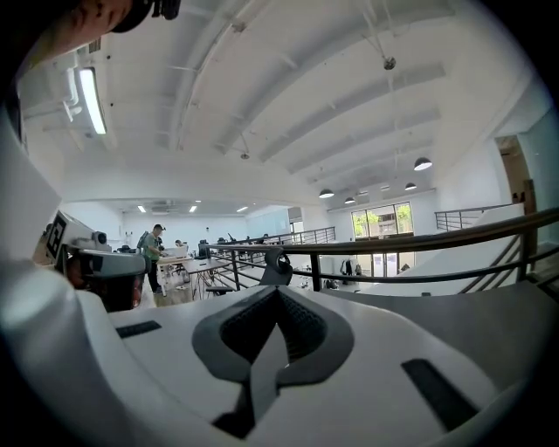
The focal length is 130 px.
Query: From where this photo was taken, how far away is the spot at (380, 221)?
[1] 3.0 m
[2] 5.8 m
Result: [2]
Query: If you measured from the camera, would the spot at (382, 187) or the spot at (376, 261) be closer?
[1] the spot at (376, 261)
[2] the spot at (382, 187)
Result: [2]
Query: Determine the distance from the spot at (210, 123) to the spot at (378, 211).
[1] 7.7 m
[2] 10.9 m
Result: [1]
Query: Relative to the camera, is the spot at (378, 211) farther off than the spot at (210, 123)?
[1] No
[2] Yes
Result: [2]
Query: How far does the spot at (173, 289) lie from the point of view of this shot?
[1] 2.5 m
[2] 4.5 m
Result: [1]
